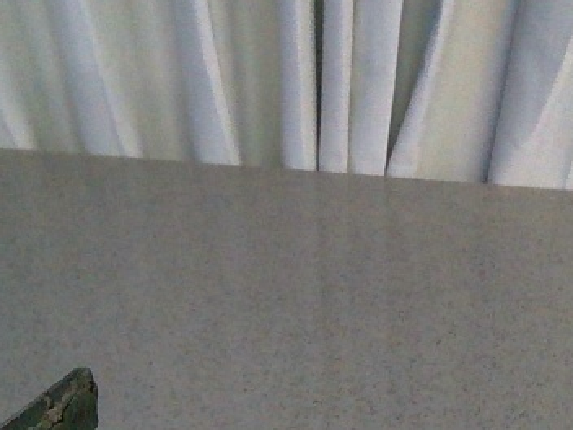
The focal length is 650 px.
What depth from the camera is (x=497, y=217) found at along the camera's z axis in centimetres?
59.5

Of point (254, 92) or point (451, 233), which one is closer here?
point (451, 233)

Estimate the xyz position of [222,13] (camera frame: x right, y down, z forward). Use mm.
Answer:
(-62, -196, 645)

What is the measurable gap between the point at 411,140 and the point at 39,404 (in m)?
0.58

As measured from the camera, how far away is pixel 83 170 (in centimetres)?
73.0

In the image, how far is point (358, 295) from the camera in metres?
0.50

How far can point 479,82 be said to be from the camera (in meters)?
0.61

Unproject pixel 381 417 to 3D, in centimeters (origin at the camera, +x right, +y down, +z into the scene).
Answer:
(5.9, 12.5, 39.0)

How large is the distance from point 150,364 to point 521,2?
0.42 metres

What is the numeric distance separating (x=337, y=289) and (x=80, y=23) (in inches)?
15.55

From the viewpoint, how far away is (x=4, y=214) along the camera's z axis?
25.39 inches

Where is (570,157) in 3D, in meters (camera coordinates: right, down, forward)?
(0.267, -0.054, 0.600)

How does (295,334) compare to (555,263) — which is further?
(555,263)

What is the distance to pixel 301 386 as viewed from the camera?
417 mm

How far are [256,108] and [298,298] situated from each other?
264mm

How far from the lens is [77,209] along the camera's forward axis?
2.131 feet

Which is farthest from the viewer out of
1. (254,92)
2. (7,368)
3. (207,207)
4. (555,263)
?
(254,92)

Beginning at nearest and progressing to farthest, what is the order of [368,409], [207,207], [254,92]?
[368,409] < [207,207] < [254,92]

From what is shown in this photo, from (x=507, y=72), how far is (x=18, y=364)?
0.47 metres

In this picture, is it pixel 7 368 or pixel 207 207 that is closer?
pixel 7 368

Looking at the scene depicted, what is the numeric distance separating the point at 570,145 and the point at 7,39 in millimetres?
599

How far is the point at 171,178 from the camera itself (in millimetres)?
700

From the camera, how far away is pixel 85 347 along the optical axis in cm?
46.3
